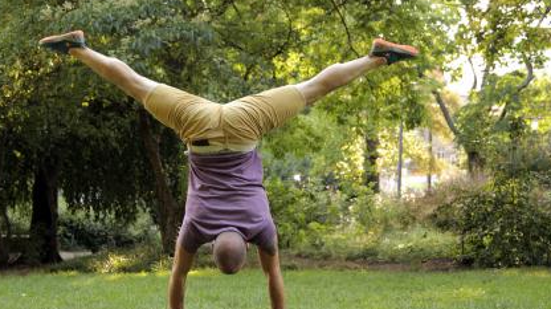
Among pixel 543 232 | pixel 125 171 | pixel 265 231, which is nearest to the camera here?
pixel 265 231

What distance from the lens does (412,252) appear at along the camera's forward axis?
16.7 m

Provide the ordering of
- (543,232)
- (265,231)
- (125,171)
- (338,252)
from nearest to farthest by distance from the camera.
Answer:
(265,231) < (543,232) < (338,252) < (125,171)

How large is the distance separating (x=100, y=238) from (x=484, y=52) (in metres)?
14.5

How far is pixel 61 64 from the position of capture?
50.4 feet

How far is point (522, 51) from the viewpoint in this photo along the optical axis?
1583 centimetres

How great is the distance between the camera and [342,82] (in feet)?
23.3

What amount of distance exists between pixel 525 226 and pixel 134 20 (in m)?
7.66

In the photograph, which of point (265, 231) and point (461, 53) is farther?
point (461, 53)

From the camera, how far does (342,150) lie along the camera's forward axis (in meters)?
32.6

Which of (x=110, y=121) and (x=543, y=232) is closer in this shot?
(x=543, y=232)

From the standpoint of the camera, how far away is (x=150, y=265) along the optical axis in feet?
52.6

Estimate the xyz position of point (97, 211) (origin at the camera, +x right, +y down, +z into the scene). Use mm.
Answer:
(-4672, 1496, 20845)

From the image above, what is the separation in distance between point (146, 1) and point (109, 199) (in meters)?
9.21

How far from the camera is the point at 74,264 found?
57.6 feet

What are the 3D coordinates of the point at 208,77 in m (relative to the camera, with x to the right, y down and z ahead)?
(-1.19, -1.36, 14.14)

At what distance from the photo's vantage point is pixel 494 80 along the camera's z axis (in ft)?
73.0

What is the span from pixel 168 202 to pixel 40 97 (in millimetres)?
3614

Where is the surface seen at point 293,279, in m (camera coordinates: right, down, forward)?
(0.29, 2.06, 13.33)

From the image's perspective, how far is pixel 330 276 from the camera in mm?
13663

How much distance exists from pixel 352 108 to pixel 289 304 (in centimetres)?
877

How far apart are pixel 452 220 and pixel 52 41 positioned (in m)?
12.4

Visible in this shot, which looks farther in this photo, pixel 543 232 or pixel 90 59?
pixel 543 232
